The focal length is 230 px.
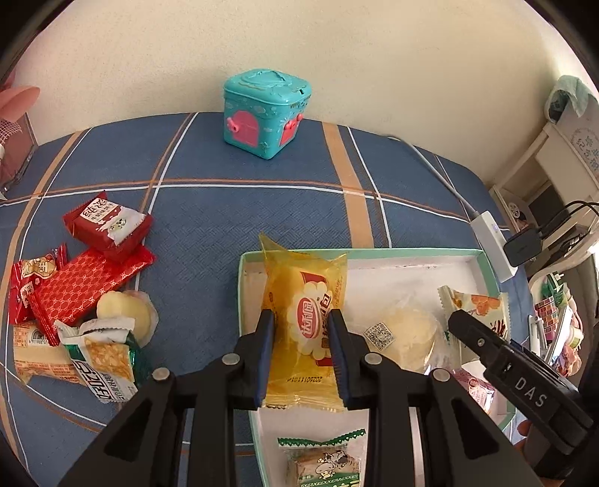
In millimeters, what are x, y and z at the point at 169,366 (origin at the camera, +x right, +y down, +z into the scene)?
(-92, 78, 133)

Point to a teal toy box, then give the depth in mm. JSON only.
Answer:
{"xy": [265, 112], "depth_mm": 188}

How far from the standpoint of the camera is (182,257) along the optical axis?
0.170m

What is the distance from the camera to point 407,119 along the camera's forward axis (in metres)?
0.312

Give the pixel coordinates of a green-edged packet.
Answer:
[322, 460]

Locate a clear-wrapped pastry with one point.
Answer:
[408,337]

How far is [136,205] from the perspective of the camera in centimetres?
17.8

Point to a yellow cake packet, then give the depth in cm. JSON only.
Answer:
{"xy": [303, 284], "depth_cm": 12.8}

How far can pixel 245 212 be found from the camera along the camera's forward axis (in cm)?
20.1

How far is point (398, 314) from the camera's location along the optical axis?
0.492ft

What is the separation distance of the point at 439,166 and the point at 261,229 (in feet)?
1.206

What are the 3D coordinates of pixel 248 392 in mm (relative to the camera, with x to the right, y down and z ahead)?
(-16, 44, 65)

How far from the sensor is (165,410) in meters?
0.049

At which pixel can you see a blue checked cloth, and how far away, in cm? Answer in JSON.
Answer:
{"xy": [224, 209], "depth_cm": 19.7}

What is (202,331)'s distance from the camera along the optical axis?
0.492 ft

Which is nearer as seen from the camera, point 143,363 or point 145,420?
point 145,420

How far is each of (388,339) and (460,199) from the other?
12.72 inches

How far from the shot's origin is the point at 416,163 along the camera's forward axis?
32.6cm

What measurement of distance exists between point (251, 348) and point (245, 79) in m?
0.236

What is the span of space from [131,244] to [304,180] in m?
0.179

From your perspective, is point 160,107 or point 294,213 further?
point 160,107

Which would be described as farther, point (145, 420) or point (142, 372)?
point (142, 372)
